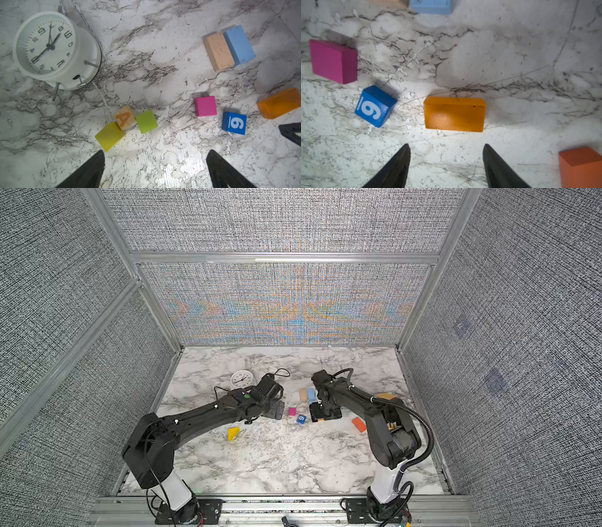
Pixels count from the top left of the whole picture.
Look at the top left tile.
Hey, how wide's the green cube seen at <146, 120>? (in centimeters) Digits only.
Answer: 3.1
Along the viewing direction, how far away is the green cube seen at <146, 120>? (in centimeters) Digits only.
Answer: 17.7
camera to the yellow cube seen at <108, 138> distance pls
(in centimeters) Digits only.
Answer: 16.3
